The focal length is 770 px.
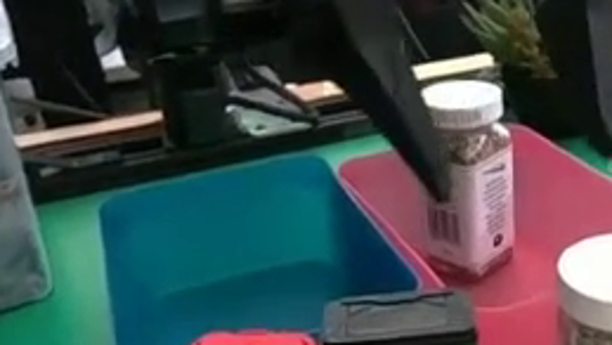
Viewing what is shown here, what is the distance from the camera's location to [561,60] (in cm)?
29.2

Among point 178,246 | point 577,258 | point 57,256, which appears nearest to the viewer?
point 577,258

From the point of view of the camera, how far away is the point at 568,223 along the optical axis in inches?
16.82

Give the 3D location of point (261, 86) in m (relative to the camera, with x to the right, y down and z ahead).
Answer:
(-0.035, -0.075, 0.728)

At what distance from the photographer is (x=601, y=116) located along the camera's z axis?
27.3 cm

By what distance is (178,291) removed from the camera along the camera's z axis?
492mm

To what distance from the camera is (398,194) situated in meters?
0.469

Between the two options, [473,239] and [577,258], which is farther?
[473,239]

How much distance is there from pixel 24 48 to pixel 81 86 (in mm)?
82

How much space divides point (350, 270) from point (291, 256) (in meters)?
0.061

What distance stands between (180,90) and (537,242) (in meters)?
0.315

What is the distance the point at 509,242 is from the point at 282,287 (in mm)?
140

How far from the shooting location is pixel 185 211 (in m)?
0.484

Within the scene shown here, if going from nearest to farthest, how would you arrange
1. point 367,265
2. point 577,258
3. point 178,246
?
point 577,258, point 367,265, point 178,246

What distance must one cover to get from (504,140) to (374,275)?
10.1 cm

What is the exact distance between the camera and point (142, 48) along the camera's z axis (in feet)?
2.033

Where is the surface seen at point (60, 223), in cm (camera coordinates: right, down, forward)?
(-16.8, 3.8, 59.3)

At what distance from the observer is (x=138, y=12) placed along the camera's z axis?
60.7cm

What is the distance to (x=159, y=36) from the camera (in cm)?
59.4

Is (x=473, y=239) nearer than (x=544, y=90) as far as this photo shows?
Yes

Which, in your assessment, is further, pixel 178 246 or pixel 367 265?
pixel 178 246

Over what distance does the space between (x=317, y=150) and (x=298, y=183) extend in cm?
18.2

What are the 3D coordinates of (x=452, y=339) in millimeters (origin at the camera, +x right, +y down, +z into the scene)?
(52, 60, 269)
